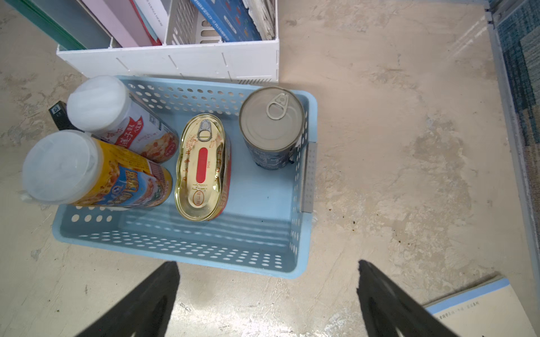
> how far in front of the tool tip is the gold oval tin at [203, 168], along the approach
approx. 18.2 cm
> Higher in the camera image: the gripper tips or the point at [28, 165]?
the point at [28, 165]
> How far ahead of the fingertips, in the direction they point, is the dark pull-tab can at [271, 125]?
approx. 15.0 cm
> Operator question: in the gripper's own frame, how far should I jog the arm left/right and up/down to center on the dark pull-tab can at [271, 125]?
right by 0.4 cm, up by 3.1 cm
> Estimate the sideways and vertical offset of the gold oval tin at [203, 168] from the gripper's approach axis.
left by 9.4 cm, down by 3.7 cm
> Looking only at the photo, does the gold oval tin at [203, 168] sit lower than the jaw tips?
no
